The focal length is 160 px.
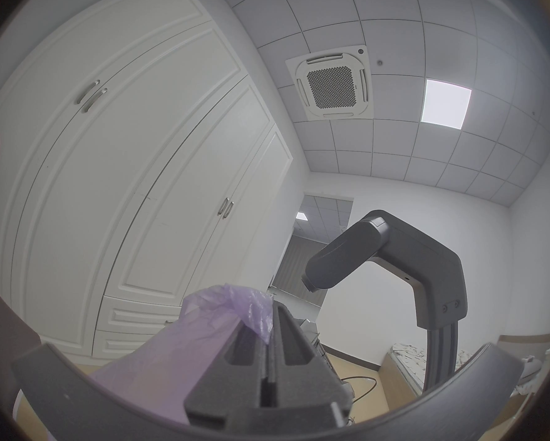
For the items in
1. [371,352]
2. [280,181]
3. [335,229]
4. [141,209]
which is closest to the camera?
[141,209]

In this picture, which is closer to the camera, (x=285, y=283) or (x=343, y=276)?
(x=343, y=276)

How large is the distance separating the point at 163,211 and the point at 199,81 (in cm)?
62.1

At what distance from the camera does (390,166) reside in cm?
218.1

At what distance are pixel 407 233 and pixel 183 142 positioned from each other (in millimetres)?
777

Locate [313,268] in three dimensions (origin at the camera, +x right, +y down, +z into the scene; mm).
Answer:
(37, 46, 149)

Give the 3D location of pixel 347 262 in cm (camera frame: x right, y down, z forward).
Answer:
(6.9, 4.0, 14.3)

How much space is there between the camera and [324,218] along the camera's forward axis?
4998 millimetres

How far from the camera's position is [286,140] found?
2.214m

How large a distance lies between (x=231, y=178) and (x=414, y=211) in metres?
2.695

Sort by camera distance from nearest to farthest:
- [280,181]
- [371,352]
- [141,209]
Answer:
[141,209]
[280,181]
[371,352]

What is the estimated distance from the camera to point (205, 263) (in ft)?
2.723

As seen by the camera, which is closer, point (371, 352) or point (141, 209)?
point (141, 209)

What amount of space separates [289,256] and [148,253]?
234.37 inches

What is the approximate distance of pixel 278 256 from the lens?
106.01 inches

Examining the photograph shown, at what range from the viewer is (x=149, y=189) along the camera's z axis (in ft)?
1.684

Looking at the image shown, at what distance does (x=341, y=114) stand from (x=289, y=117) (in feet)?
2.560

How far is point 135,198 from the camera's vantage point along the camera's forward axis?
475 mm

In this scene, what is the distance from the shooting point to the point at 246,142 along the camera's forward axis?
897mm

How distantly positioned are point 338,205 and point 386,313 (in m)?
2.747

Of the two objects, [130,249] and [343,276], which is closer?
[343,276]

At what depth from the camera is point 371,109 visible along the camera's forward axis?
1.539 metres

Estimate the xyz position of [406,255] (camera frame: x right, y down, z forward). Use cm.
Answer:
(13.8, 3.7, 13.9)
